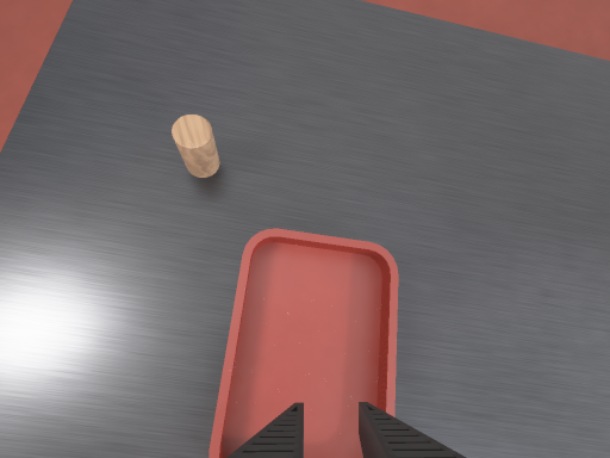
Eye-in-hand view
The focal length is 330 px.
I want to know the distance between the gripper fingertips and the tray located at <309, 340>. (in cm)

Estimated at 11.2 cm.

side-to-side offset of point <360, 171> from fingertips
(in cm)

Should be 3.9 cm right.

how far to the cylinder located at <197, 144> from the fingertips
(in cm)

Estimated at 18.7 cm.

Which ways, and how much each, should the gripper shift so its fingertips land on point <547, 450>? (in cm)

You'd move 17.5 cm right, 9.1 cm down and 11.6 cm forward.

